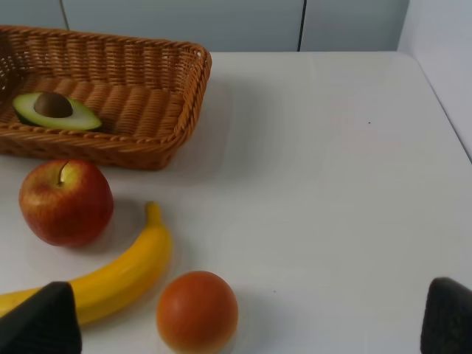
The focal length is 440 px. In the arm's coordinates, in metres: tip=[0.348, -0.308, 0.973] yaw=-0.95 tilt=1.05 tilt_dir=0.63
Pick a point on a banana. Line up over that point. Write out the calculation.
Banana: pixel (110, 287)
Spot straight below the gripper: below the picture
Error right in the picture ≈ -0.109 m
Error up in the picture ≈ 0.106 m
Picture right, in the arm's axes = (cos(yaw), sin(yaw)) = (cos(-0.95), sin(-0.95)) = (0.582, -0.813)
Picture up, in the arm's axes = (-sin(yaw), cos(yaw)) = (0.813, 0.582)
Move = error right * picture right + error up * picture up = -0.109 * (0.582, -0.813) + 0.106 * (0.813, 0.582) = (0.023, 0.150) m
Target = tip + move = (0.348, -0.308) + (0.023, 0.150) = (0.371, -0.158) m
Length of the move = sqrt(0.023^2 + 0.150^2) = 0.152 m
Already lined up (within 0.02 m)? 0.152 >= 0.02, so no
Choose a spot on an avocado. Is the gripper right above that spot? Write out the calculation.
Avocado: pixel (48, 110)
Spot straight below the gripper: below the picture
Error right in the picture ≈ -0.203 m
Error up in the picture ≈ 0.300 m
Picture right, in the arm's axes = (cos(yaw), sin(yaw)) = (cos(-0.95), sin(-0.95)) = (0.582, -0.813)
Picture up, in the arm's axes = (-sin(yaw), cos(yaw)) = (0.813, 0.582)
Move = error right * picture right + error up * picture up = -0.203 * (0.582, -0.813) + 0.300 * (0.813, 0.582) = (0.126, 0.340) m
Target = tip + move = (0.348, -0.308) + (0.126, 0.340) = (0.474, 0.032) m
Length of the move = sqrt(0.126^2 + 0.340^2) = 0.363 m
Lined up (within 0.02 m)? 0.363 >= 0.02, so no
